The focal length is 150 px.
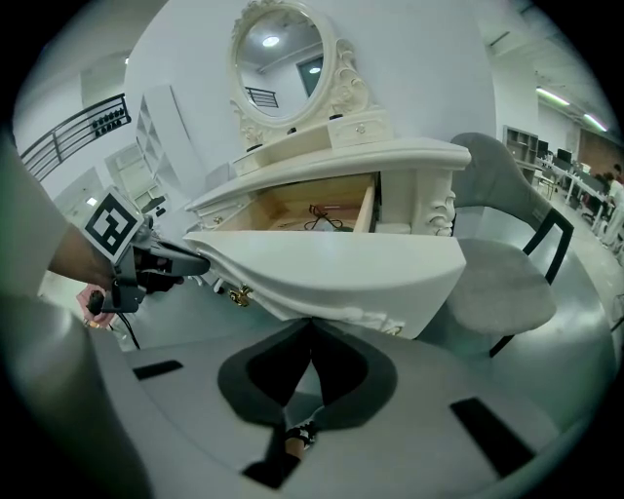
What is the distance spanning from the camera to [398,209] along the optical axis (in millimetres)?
259

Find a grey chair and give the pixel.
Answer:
[502,277]

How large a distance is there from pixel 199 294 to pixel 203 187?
1.041 meters

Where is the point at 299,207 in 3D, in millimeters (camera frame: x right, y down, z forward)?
(-35, -127, 436)

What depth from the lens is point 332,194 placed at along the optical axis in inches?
14.35

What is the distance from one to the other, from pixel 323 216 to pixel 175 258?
0.309 m

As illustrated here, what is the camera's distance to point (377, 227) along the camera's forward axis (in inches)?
11.78

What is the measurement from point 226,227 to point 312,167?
0.241m

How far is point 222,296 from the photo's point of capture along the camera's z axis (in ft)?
3.715

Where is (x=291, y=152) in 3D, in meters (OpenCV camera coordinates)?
(-0.089, -0.423, 0.575)

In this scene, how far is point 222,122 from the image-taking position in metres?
0.676

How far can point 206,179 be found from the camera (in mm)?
1050

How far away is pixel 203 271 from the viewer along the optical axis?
0.218m

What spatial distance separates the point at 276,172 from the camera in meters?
0.285

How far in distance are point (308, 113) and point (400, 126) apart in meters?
0.364

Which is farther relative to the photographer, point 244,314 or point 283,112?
point 244,314

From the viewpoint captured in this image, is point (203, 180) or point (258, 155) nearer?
point (258, 155)

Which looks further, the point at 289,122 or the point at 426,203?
the point at 289,122
